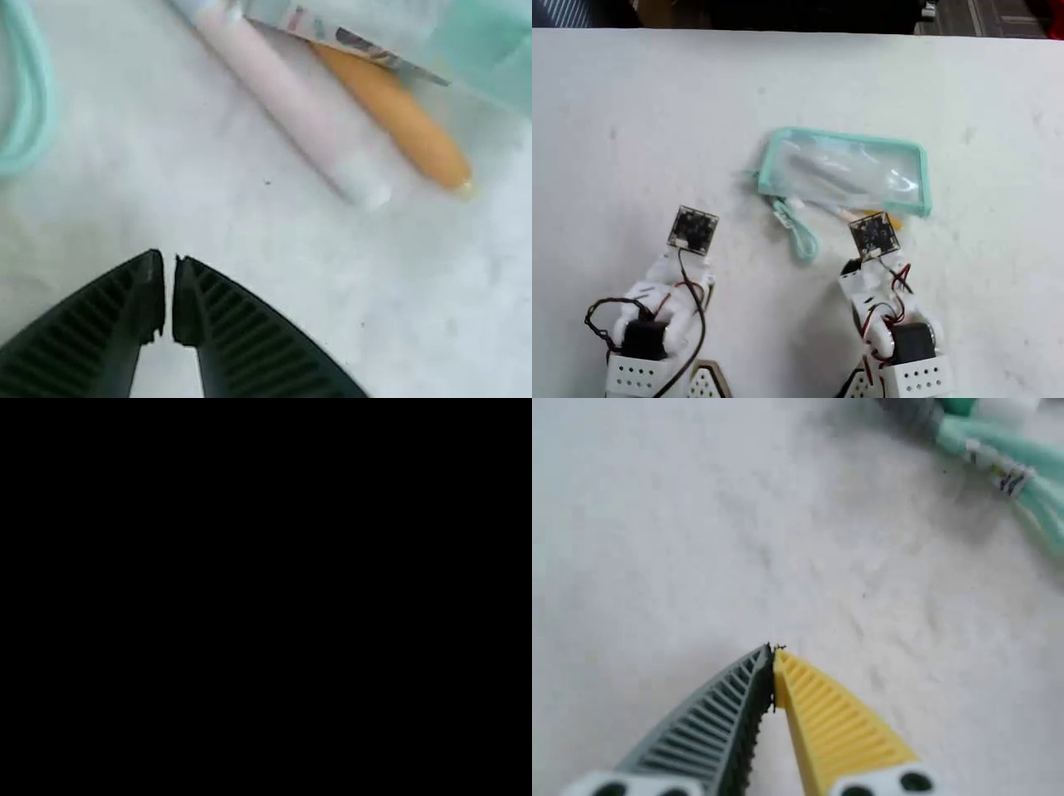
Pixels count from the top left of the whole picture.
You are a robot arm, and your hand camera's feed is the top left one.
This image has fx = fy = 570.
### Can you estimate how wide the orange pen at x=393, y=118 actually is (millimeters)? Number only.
12

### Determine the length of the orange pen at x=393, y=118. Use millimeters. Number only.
53

